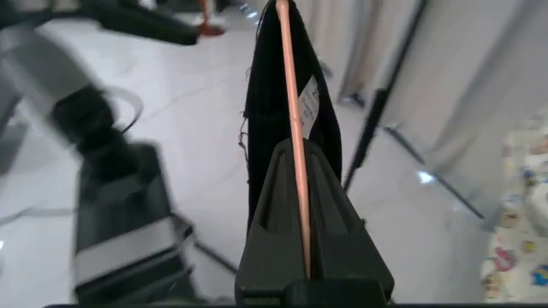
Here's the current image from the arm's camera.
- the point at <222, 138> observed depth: 1.72 metres
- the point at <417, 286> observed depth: 1.10 metres
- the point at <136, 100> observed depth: 2.00 metres
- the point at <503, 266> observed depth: 0.51 metres
